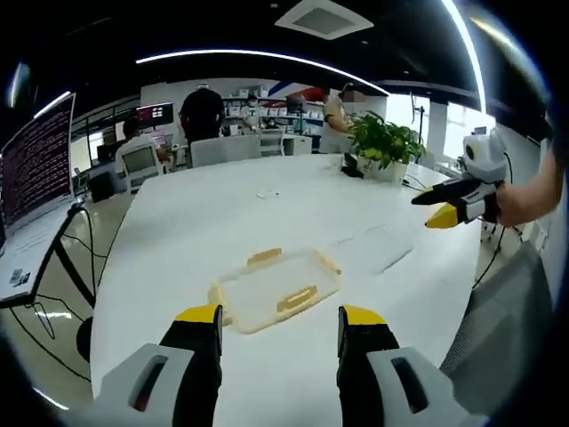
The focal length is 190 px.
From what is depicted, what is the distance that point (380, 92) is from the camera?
4.89 metres

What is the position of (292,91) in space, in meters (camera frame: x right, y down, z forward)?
(0.400, -4.493, 5.399)

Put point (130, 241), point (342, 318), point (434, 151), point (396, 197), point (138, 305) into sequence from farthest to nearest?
point (434, 151), point (396, 197), point (130, 241), point (138, 305), point (342, 318)

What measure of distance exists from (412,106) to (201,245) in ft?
8.20

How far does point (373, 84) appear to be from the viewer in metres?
4.51

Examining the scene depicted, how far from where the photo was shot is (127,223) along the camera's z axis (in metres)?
0.42

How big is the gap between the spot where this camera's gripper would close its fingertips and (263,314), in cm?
12.7

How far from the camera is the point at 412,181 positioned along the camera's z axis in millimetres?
858

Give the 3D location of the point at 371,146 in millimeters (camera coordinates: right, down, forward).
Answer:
(414, -340, 740)

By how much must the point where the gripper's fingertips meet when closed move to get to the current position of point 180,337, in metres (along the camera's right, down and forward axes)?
(-0.043, 0.002, -0.060)

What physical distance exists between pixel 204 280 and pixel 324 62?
5.75m

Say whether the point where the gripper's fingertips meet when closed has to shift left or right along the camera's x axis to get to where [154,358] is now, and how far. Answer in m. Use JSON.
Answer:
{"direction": "left", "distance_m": 0.043}

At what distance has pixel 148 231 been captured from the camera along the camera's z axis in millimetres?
389

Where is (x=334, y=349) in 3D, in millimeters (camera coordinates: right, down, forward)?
(64, 152, 179)

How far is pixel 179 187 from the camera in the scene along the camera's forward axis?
0.68m

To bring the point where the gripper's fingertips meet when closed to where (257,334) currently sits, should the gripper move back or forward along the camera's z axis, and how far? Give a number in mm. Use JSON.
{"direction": "forward", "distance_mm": 75}

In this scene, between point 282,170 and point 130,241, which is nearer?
point 130,241

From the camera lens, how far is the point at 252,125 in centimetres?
389.3

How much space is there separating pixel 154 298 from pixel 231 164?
87.7cm

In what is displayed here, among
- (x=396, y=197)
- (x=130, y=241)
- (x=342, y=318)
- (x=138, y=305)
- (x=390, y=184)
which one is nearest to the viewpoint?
(x=342, y=318)

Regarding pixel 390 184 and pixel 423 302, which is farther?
pixel 390 184

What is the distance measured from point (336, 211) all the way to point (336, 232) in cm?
11.1

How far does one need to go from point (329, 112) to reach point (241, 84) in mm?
4928

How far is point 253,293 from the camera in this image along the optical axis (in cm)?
25.8

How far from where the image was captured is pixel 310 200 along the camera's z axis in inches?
21.70

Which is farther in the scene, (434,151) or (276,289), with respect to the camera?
(434,151)

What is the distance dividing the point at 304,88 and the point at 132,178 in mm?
6237
